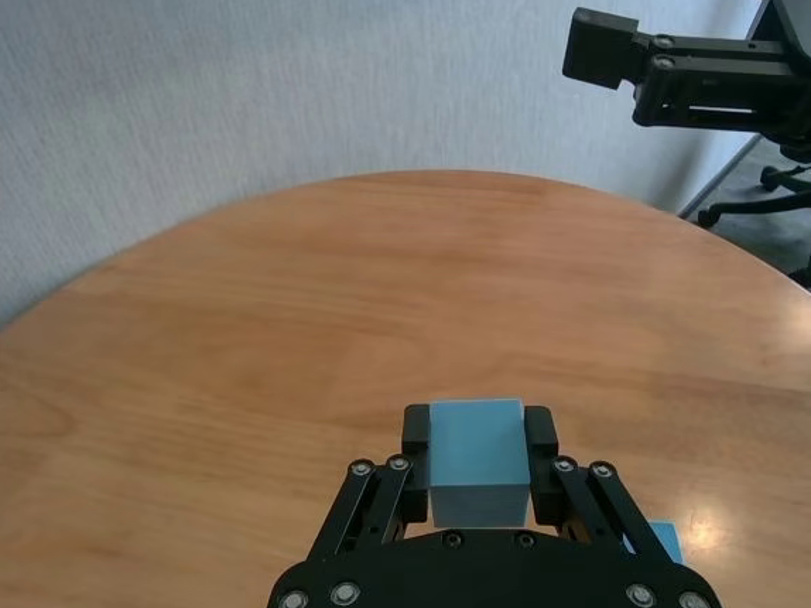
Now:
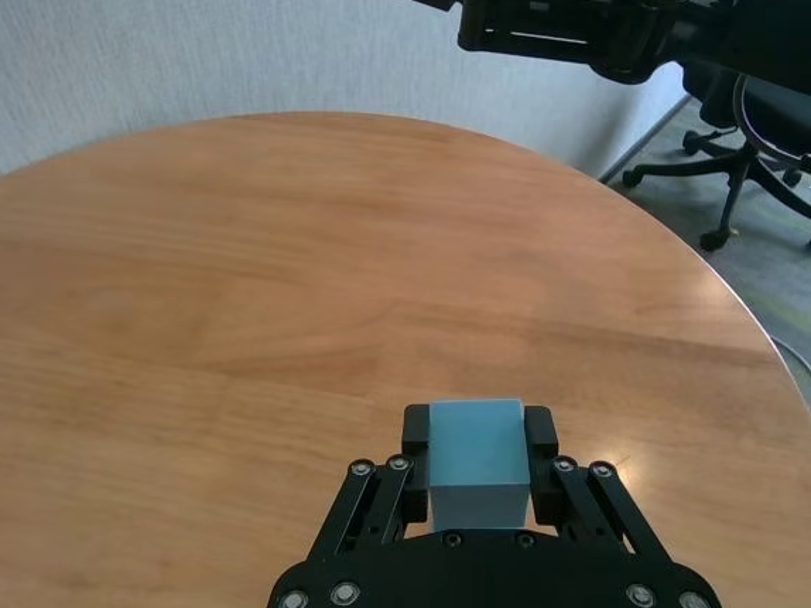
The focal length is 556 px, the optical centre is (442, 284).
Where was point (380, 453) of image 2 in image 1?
hidden
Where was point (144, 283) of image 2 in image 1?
[272, 340]
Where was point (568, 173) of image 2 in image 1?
[668, 220]
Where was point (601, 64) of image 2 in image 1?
[773, 131]
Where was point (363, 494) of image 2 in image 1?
on the gripper
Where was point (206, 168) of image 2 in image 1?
[318, 229]
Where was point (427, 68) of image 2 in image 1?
[508, 122]
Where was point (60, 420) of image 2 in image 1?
[208, 473]
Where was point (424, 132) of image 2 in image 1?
[520, 186]
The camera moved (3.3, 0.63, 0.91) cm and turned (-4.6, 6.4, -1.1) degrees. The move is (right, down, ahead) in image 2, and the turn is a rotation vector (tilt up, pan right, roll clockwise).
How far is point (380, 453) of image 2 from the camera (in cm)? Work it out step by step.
Same point in image 1: hidden, so can't triangulate
Depth by eye ≈ 27.1 cm
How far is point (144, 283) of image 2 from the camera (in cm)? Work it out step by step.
Same point in image 1: (272, 340)
Lens distortion: small
With the camera's turn undone = (272, 340) rotated by (4.6, -6.4, 1.1) degrees = (202, 293)
Shift in x = 202 - 144 = 58 px
Pixels from centre = 202 - 442 = -240 px
Depth = (focal length · move right - pixels from centre · move ahead) / shift = (556 · 3.3 - (-240) · 0.91) / 58 = (1834.8 - (-218.4)) / 58 = 2053.2 / 58 = 35.4 cm
